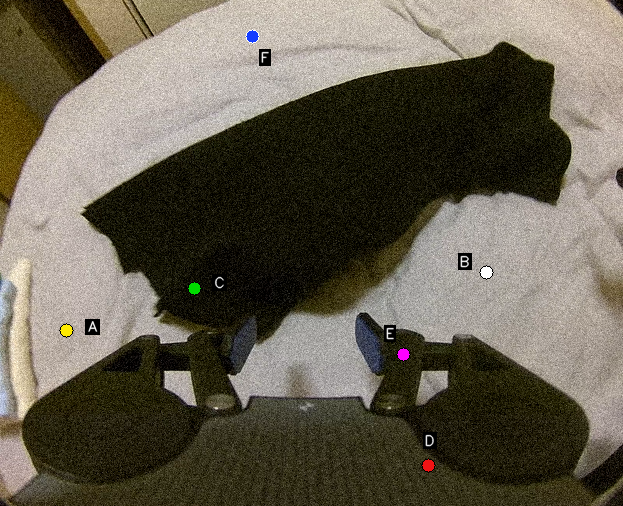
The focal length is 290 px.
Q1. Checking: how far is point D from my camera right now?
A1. About 39mm.

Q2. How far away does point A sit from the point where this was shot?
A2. The depth is 245mm.

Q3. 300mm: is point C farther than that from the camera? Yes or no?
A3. no

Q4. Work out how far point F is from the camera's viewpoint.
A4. 418mm or so.

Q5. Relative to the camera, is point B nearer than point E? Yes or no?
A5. no

